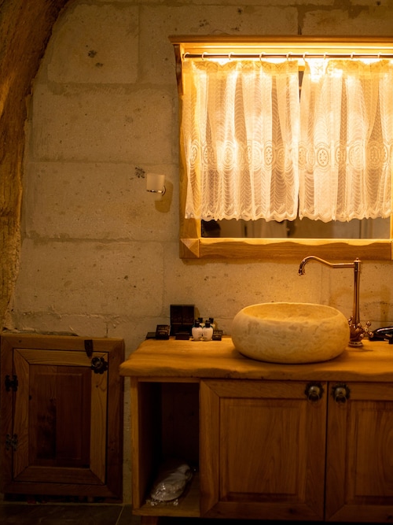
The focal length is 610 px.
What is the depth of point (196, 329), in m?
2.707
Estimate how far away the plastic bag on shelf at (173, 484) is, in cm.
257.4
